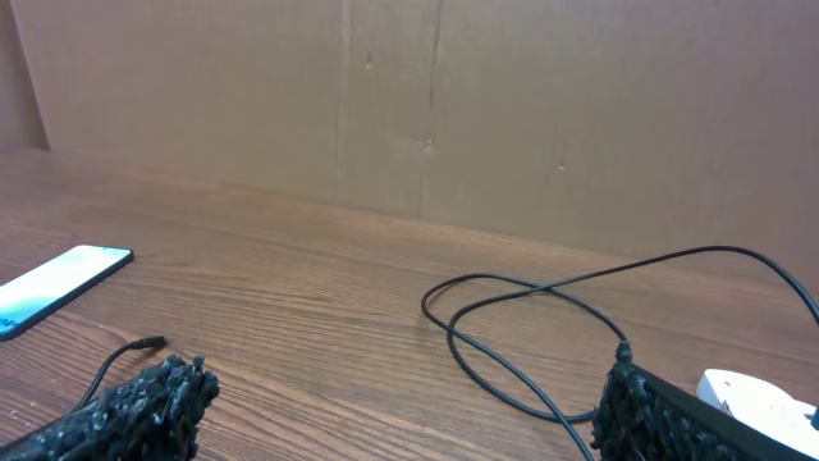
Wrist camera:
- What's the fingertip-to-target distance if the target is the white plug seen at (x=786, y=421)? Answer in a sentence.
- Measured at the fingertips, my distance to the white plug seen at (x=786, y=421) is 307 millimetres.
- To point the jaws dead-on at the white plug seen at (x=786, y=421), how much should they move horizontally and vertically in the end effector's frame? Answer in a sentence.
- Move the gripper 241 millimetres to the right and 150 millimetres down.
